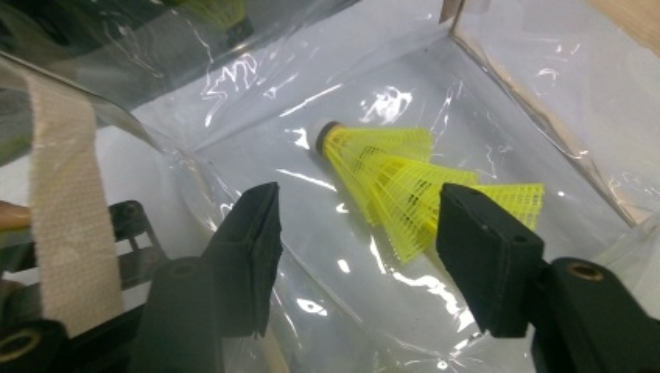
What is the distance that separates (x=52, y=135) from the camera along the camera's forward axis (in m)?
0.09

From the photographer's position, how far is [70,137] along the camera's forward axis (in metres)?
0.10

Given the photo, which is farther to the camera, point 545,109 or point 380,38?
point 380,38

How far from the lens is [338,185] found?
0.24 metres

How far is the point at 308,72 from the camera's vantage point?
278 mm

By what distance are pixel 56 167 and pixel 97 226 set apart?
2.2 centimetres

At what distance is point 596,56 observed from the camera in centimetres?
26.2

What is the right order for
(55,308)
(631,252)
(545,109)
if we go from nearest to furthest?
(55,308)
(631,252)
(545,109)

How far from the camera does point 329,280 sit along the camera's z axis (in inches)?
8.38

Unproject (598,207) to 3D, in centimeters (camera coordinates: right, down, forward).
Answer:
(17.5, 1.4, 21.8)

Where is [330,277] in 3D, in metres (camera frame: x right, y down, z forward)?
(0.001, 0.058, 0.214)

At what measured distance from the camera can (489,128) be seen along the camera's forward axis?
0.810 ft

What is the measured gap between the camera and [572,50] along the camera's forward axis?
26.6cm

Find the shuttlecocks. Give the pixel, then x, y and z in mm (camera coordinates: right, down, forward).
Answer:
(403, 187), at (42, 1, 193)

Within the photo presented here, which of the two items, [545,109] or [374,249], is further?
[545,109]

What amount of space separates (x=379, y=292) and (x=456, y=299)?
0.05m

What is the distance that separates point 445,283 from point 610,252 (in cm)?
10.5

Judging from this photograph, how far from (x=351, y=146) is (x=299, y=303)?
103mm
